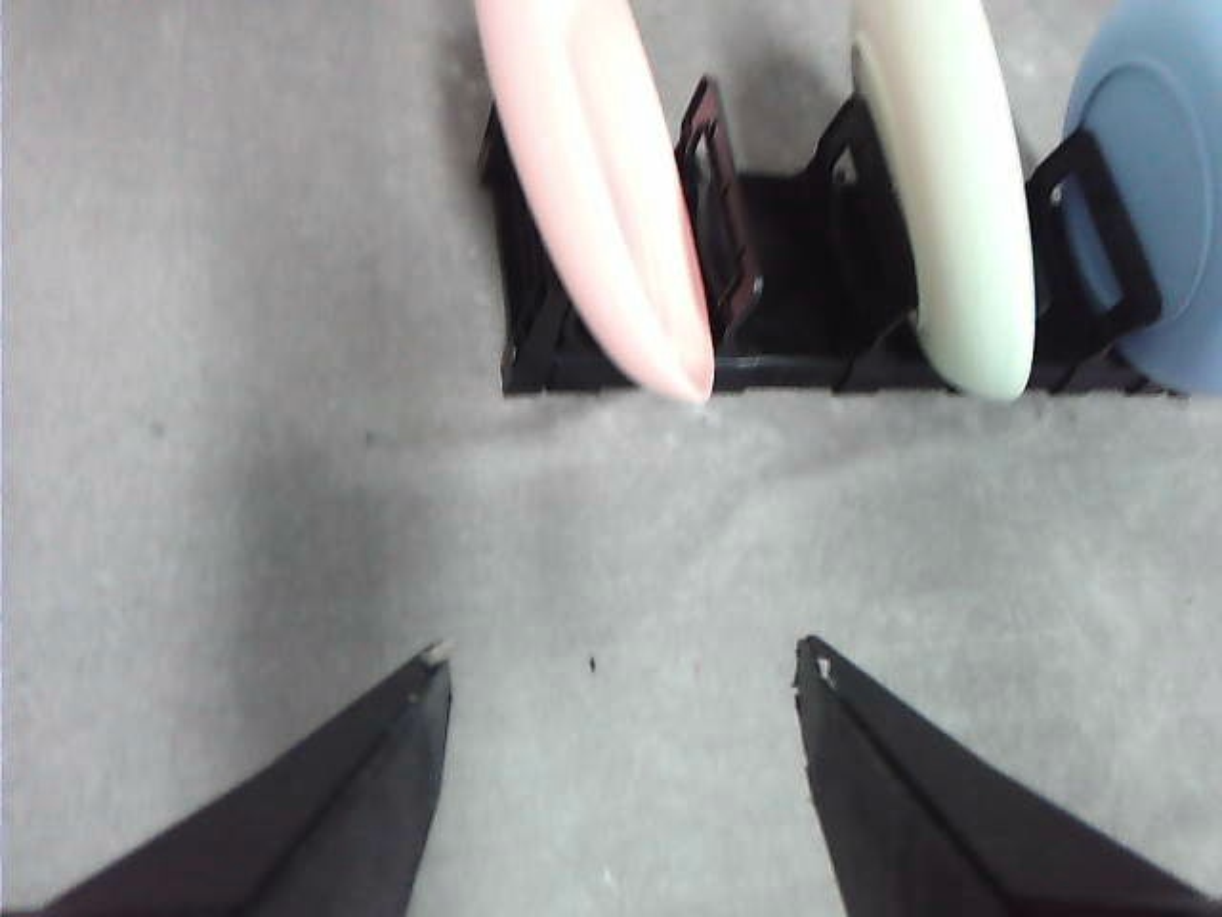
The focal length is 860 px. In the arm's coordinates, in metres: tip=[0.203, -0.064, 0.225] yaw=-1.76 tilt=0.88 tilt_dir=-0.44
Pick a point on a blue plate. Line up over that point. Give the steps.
Blue plate: pixel (1148, 94)
Where the gripper would land: (455, 817)
Offset right in the image ≈ 0.260 m
Offset up in the image ≈ 0.286 m
Image right, in the arm's axes = (cos(yaw), sin(yaw)) = (cos(-1.76), sin(-1.76)) = (-0.188, -0.982)
Image up, in the arm's axes = (-sin(yaw), cos(yaw)) = (0.982, -0.188)
Move = offset right × image right + offset up × image up = 0.260 × (-0.188, -0.982) + 0.286 × (0.982, -0.188) = (0.232, -0.309) m
Goal = tip + move = (0.203, -0.064) + (0.232, -0.309) = (0.435, -0.373) m
Length of the move = √(0.232² + (-0.309)²) = 0.386 m
Lined up before the move (within 0.02 m)? 0.386 ≥ 0.02, so no
